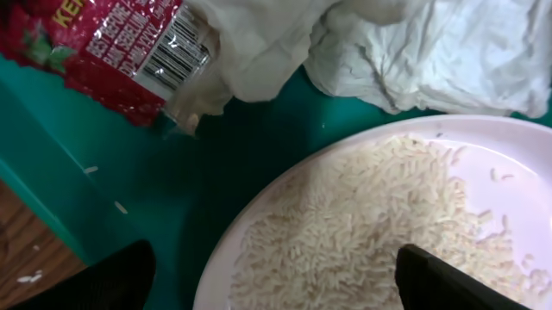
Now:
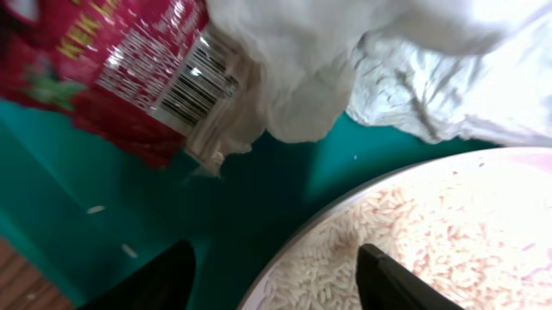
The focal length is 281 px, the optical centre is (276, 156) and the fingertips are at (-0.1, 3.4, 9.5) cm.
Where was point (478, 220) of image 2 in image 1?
[436, 187]
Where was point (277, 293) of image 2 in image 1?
[252, 250]
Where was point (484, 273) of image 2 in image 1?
[440, 236]
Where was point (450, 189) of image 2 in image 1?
[410, 157]
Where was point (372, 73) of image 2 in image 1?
[335, 47]
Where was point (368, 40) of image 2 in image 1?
[329, 17]
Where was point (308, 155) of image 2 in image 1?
[279, 120]
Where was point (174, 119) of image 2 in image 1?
[155, 84]
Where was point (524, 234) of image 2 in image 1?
[479, 201]
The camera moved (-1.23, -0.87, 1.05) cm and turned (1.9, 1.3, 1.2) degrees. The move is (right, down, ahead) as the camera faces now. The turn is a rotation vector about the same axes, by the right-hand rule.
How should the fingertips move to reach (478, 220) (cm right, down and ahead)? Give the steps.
Match in image 1: (436, 187)
Lens distortion: small
Without the rotation = (436, 187) rotated by (-1.9, -1.3, -1.2) degrees = (429, 193)
Disparity in x = 429 - 478 = -49 px
Pixels from centre = 429 - 276 = 153 px
Depth = (focal length * move right - pixels from centre * move ahead) / disparity = (281 * (-1.23) - 153 * 1.05) / (-49) = (-345.63 - 160.65) / (-49) = -506.28 / (-49) = 10.3 cm
Right of the camera = (x - centre x) * depth / focal length = (478 - 276) * 10.3 / 281 = 7.4 cm
Down from the camera = (y - centre y) * depth / focal length = (220 - 156) * 10.3 / 281 = 2.3 cm
Offset = (right, down, depth) - fingertips = (7.4, 2.3, 10.3) - (-0.1, 3.4, 9.5) = (7.5, -1.1, 0.8) cm
Is that point where the fingertips would close? no
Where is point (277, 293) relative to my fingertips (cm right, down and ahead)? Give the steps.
Match in image 1: (252, 250)
Lens distortion: small
Without the rotation = (252, 250) rotated by (-1.9, -1.3, -1.2) degrees = (247, 261)
Disparity in y = 261 - 293 = -32 px
Pixels from centre = 261 - 156 = 105 px
Depth = (focal length * move down - pixels from centre * move ahead) / disparity = (281 * (-0.87) - 105 * 1.05) / (-32) = (-244.47 - 110.25) / (-32) = -354.72 / (-32) = 11.1 cm
Right of the camera = (x - centre x) * depth / focal length = (277 - 276) * 11.1 / 281 = 0.0 cm
Down from the camera = (y - centre y) * depth / focal length = (293 - 156) * 11.1 / 281 = 5.4 cm
Offset = (right, down, depth) - fingertips = (0.0, 5.4, 11.1) - (-0.1, 3.4, 9.5) = (0.1, 2.0, 1.6) cm
Is that point where the fingertips would close? no
